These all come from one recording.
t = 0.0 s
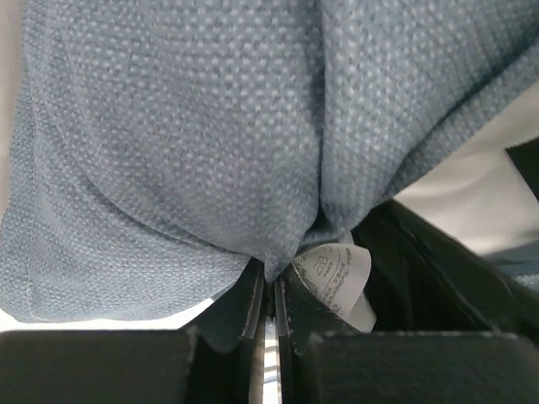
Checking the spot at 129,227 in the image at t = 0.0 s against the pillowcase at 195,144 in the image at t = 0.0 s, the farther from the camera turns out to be the spot at 129,227 in the image at t = 0.0 s.
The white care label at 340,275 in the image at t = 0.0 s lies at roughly 117 millimeters from the camera.
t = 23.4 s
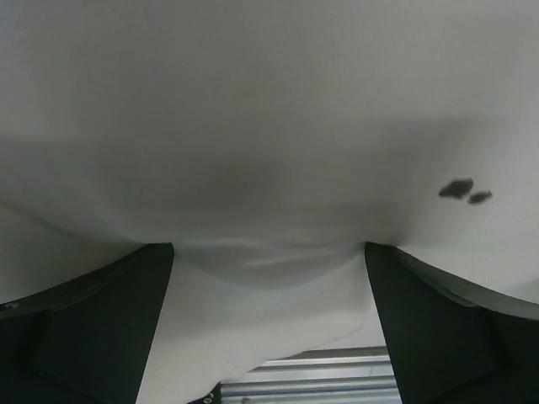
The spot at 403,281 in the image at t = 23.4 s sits 110 millimeters from the camera.
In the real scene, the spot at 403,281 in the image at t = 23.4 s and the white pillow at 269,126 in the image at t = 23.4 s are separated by 68 millimeters, point to point.
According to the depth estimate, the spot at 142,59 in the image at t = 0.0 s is 104 millimeters from the camera.
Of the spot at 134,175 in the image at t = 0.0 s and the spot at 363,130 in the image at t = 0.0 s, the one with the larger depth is the spot at 134,175 in the image at t = 0.0 s.
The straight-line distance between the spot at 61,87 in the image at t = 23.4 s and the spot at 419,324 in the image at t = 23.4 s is 127 millimeters.
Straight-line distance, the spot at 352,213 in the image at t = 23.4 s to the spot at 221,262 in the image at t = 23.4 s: 60 millimeters.
